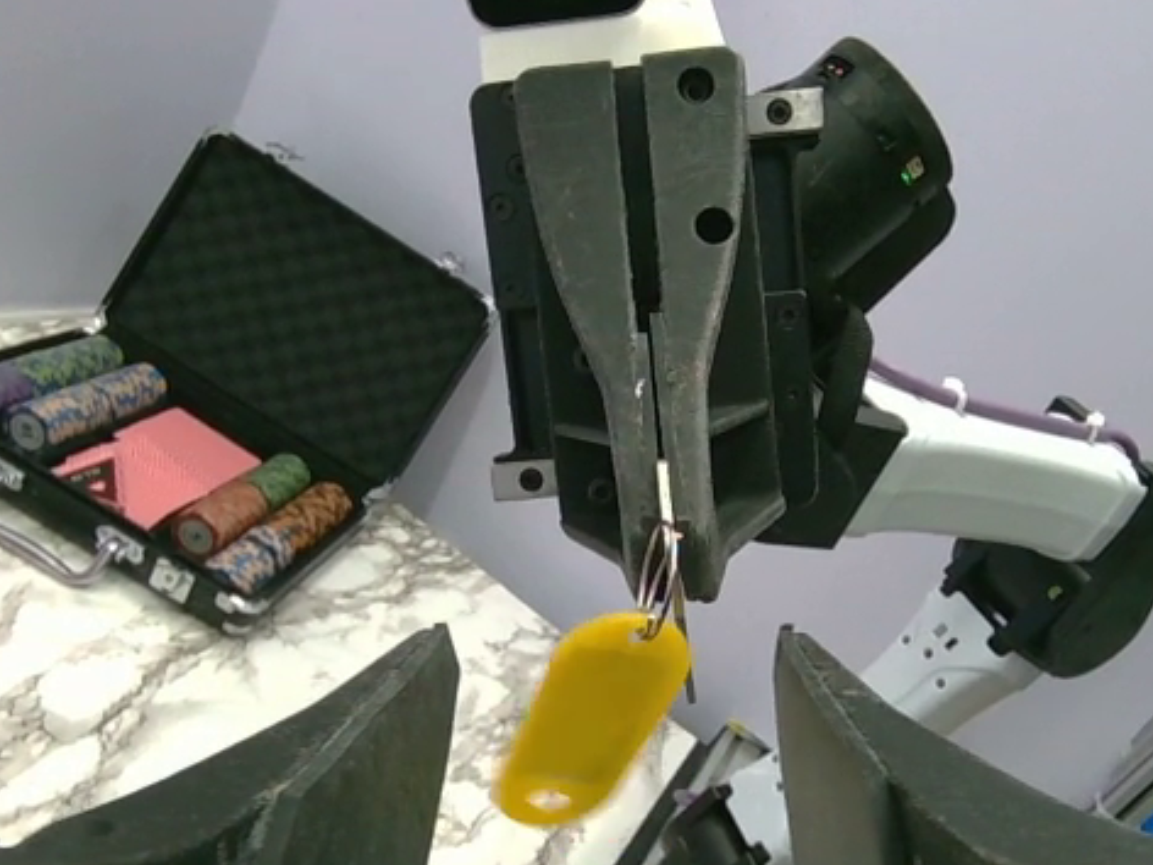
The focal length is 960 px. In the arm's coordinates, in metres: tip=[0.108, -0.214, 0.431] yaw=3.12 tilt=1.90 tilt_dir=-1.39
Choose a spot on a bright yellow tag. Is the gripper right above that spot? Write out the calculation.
Bright yellow tag: at (587, 722)
Where the gripper would land: (612, 657)
Error right in the picture ≈ 0.000 m
Error up in the picture ≈ -0.005 m
Picture right, in the arm's axes = (cos(yaw), sin(yaw)) = (cos(3.12), sin(3.12)) = (-1.000, 0.022)
Picture up, in the arm's axes = (-sin(yaw), cos(yaw)) = (-0.022, -1.000)
Move = error right × picture right + error up × picture up = 0.000 × (-1.000, 0.022) + (-0.005) × (-0.022, -1.000) = (0.000, 0.005) m
New position = tip + move = (0.108, -0.214) + (0.000, 0.005) = (0.108, -0.209) m
Length of the move = √(0.000² + 0.005²) = 0.005 m
Lined up (within 0.02 m)? 0.005 < 0.02, so yes
